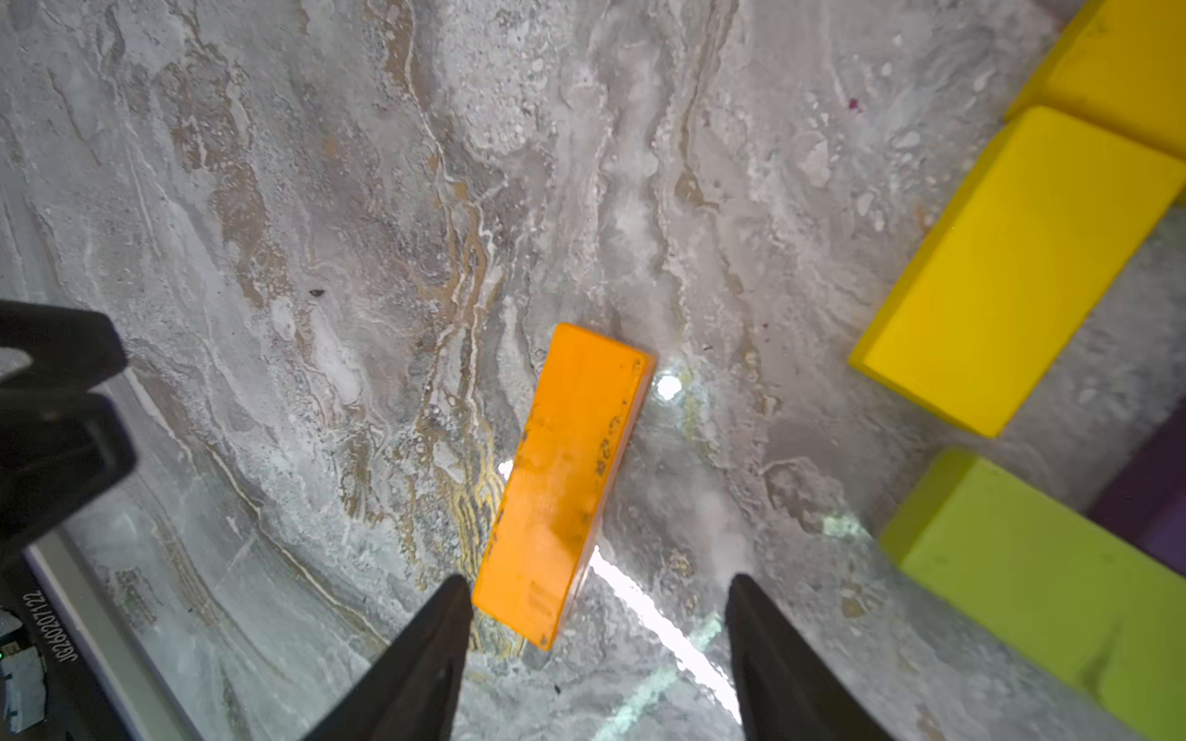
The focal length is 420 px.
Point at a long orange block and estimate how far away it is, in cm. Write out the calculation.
Position in the image: (564, 480)
Opposite edges: (511, 630), (608, 338)
Size in pixels = √((608 − 511)² + (630 − 338)²) = 308 px
Physical size ≈ 8.7 cm
Depth = focal length × physical size ÷ size in pixels = 420 × 8.7 ÷ 308 = 11.9 cm
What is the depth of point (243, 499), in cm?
17.8
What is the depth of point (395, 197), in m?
0.15
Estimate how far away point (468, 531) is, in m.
0.15
